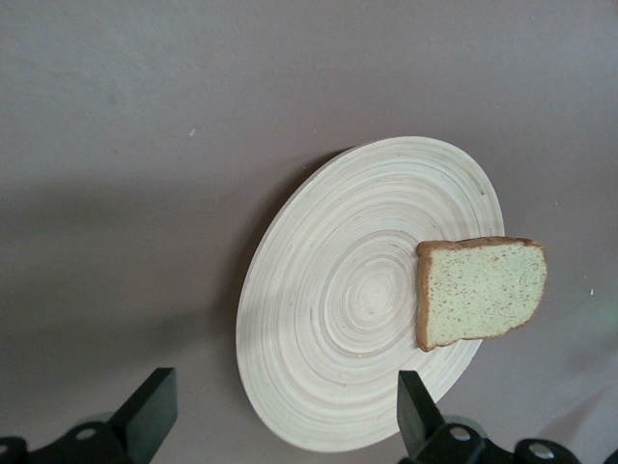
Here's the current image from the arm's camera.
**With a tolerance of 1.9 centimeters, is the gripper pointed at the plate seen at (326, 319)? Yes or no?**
No

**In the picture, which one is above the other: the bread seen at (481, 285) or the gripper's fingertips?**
The bread seen at (481, 285) appears above the gripper's fingertips in the picture.

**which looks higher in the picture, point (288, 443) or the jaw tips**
In the picture, the jaw tips appear higher than point (288, 443).

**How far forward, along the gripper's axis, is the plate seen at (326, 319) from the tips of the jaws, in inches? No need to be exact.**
About 7 inches, forward only.

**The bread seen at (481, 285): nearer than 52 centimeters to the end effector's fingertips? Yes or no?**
Yes

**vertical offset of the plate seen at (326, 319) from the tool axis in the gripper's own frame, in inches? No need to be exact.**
It's 1 inch down.

